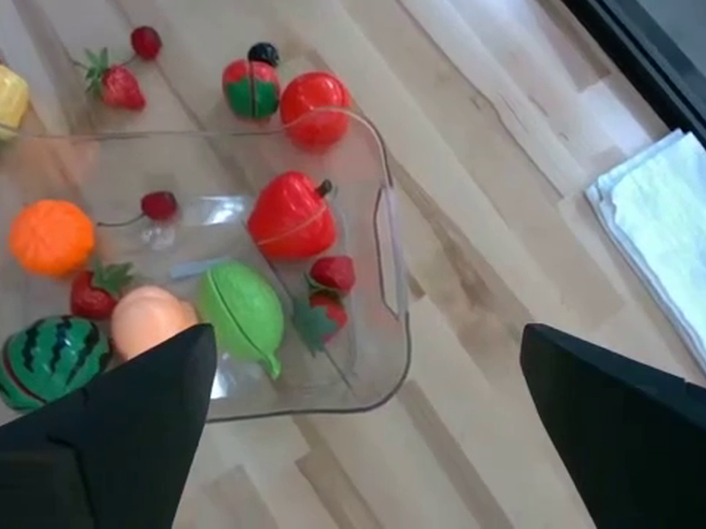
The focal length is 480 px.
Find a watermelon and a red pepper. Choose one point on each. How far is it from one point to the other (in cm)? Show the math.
Watermelon: pixel (49, 362), depth ≈ 26.6 cm
Red pepper: pixel (293, 216), depth ≈ 30.9 cm
Offset in the image plane ≈ 15.8 cm
Depth offset = 30.9 − 26.6 = 4.3 cm
Distance = √(offset in the image plane² + depth offset²) = √(15.8² + 4.3²) = 16.4 cm
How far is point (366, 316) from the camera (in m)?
0.352
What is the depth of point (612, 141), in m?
0.408
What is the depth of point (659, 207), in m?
0.387
